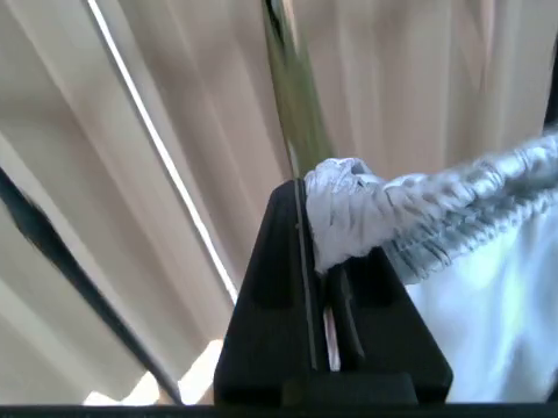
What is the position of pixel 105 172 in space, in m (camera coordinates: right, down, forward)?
(-0.318, -0.067, 0.696)

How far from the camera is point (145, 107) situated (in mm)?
645

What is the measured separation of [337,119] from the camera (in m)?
0.750

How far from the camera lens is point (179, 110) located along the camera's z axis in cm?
66.4

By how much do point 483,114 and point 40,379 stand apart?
123.7cm

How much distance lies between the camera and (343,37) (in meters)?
0.661

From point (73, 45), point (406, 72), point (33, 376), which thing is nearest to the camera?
point (73, 45)

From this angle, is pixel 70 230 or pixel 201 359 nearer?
pixel 70 230

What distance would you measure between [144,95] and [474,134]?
0.709 m

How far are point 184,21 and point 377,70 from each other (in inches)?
13.93

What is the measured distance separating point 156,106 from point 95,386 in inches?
31.56

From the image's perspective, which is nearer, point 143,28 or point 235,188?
point 143,28

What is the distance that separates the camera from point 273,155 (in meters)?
0.766

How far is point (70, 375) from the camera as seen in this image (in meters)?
0.974

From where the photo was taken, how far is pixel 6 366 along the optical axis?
887 millimetres

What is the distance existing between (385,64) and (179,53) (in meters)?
0.372

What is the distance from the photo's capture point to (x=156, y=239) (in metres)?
0.811

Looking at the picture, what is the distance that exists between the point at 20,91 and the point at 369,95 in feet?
1.951

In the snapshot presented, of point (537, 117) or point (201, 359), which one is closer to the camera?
point (537, 117)

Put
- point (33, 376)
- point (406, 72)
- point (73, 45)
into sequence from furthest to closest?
1. point (33, 376)
2. point (406, 72)
3. point (73, 45)

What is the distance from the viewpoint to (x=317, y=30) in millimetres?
645

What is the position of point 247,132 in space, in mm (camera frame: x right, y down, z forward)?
(-61, -145, 724)

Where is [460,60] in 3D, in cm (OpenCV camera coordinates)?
(35.9, -29.4, 74.7)
